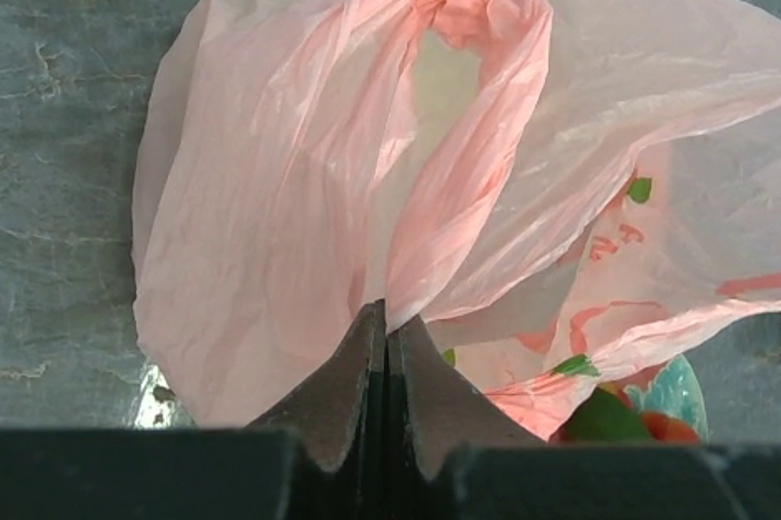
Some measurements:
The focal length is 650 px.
gripper tip distance to the bag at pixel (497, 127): 4.9 centimetres.
